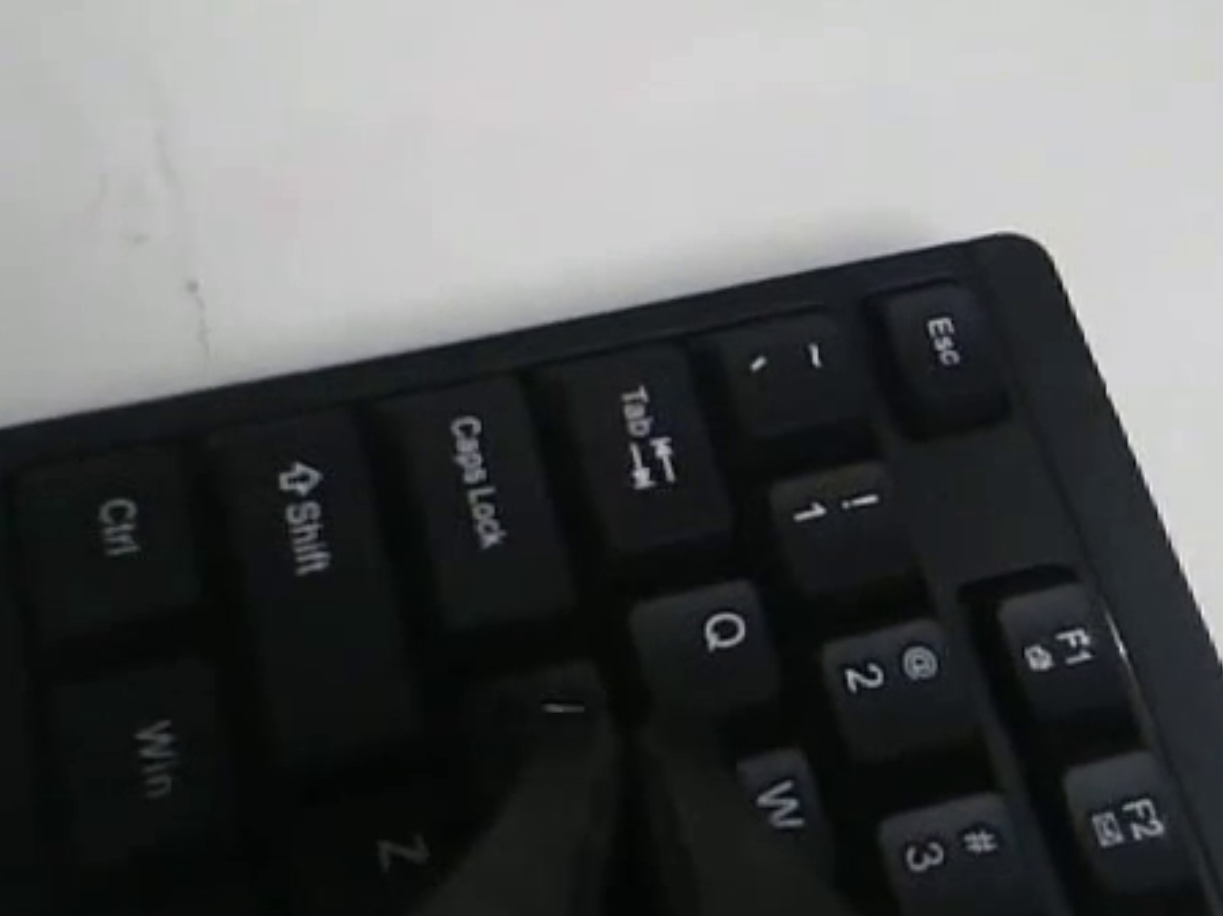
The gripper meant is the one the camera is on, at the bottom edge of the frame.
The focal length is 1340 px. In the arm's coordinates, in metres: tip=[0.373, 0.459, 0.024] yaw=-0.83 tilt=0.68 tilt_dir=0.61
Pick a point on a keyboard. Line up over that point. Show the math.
Keyboard: at (827, 512)
Spot straight below the gripper: (581, 892)
Error right in the picture ≈ 0.024 m
Error up in the picture ≈ 0.040 m
Picture right, in the arm's axes = (cos(yaw), sin(yaw)) = (cos(-0.83), sin(-0.83)) = (0.675, -0.738)
Picture up, in the arm's axes = (-sin(yaw), cos(yaw)) = (0.738, 0.675)
Move = error right × picture right + error up × picture up = 0.024 × (0.675, -0.738) + 0.040 × (0.738, 0.675) = (0.046, 0.009) m
New position = tip + move = (0.373, 0.459) + (0.046, 0.009) = (0.419, 0.468) m
Distance to move = √(0.046² + 0.009²) = 0.047 m
Already lined up (within 0.02 m)? 0.047 ≥ 0.02, so no
